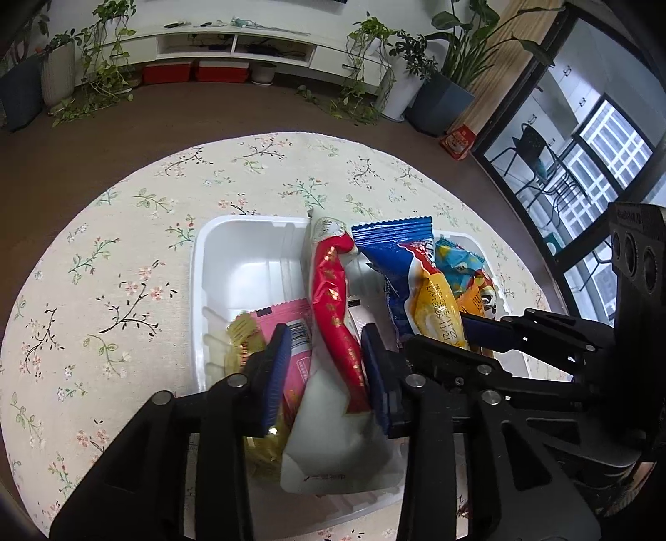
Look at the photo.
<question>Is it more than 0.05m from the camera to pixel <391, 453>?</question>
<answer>yes</answer>
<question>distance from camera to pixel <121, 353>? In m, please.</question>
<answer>0.117m</answer>
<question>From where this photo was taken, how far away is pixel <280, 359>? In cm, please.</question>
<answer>9.9cm</answer>
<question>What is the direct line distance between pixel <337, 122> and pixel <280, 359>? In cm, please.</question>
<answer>157.8cm</answer>
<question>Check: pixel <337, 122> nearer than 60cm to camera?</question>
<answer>no</answer>
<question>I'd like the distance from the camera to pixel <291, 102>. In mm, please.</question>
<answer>1336mm</answer>
